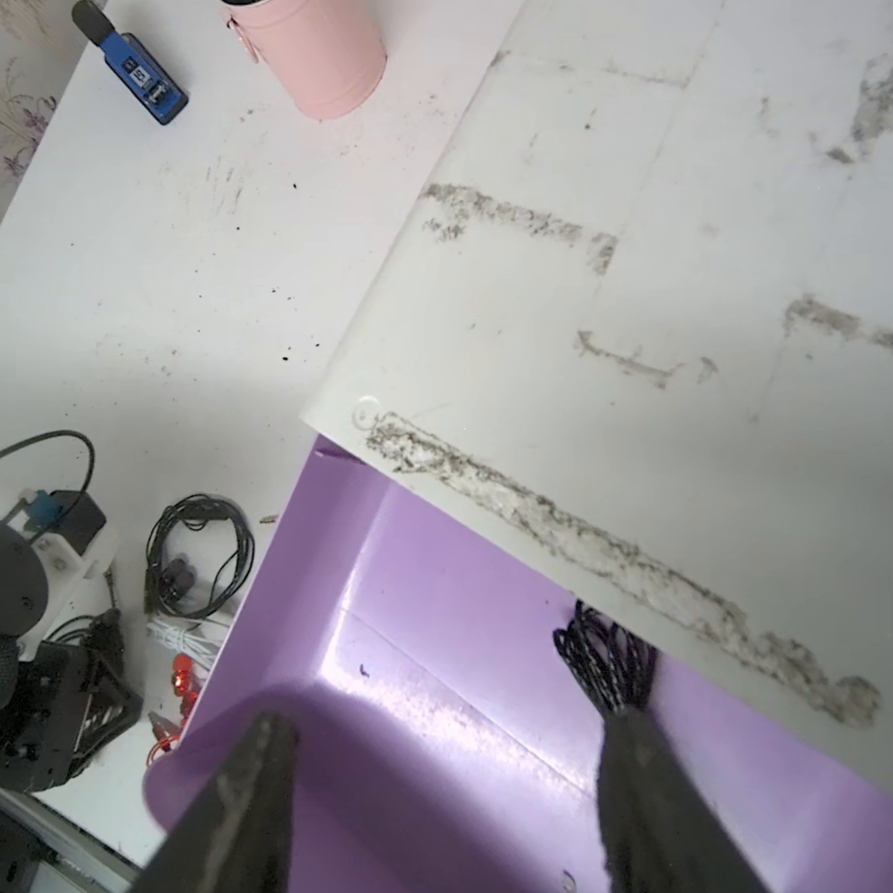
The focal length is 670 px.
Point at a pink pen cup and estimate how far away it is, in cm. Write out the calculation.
Pixel: (304, 33)
Edge pixels: (271, 71), (361, 2)
Span in pixels = √((361 - 271)² + (71 - 2)²) = 113 px
True span ≈ 8.6 cm
Distance = focal length × true span / span in pixels = 670 × 8.6 / 113 = 51.0 cm
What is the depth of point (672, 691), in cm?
20.7
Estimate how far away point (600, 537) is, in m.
0.162
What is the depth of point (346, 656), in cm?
25.6
